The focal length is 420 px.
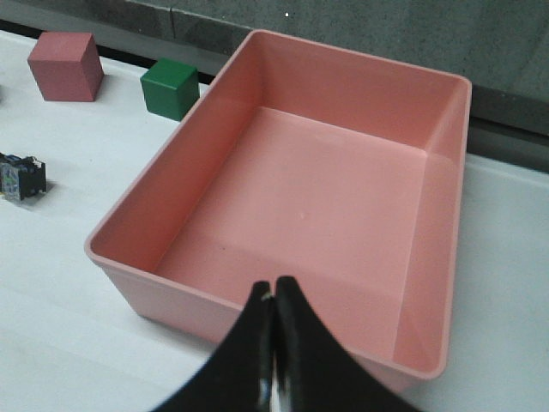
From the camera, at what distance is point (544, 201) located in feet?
1.55

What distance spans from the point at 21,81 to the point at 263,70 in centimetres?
31.4

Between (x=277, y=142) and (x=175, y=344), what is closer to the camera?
(x=175, y=344)

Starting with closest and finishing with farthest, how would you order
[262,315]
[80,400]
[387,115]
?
1. [262,315]
2. [80,400]
3. [387,115]

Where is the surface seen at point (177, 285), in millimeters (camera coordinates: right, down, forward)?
(-60, 56, 268)

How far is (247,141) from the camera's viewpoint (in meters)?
0.50

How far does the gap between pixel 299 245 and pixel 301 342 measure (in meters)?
0.33

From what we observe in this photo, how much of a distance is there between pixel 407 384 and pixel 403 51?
36.2 centimetres

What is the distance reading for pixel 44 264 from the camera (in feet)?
1.27

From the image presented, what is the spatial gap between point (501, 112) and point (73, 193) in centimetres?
46.0

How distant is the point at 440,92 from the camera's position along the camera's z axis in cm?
45.2

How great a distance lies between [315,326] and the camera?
8.7 cm

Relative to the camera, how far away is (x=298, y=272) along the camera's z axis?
0.39 meters

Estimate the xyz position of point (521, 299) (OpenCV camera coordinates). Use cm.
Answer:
(23.1, 9.6, 39.4)

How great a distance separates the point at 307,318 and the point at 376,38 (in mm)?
470

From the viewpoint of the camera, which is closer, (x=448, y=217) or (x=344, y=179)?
(x=448, y=217)

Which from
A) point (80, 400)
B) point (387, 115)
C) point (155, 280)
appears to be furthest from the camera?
point (387, 115)

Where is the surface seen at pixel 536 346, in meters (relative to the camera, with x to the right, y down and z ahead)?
(0.228, 0.129, 0.366)

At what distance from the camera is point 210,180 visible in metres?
0.46

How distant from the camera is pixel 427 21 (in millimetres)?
528

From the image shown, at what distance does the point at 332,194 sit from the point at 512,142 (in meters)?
0.22

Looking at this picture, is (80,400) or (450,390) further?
(450,390)

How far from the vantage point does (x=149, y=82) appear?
19.32 inches
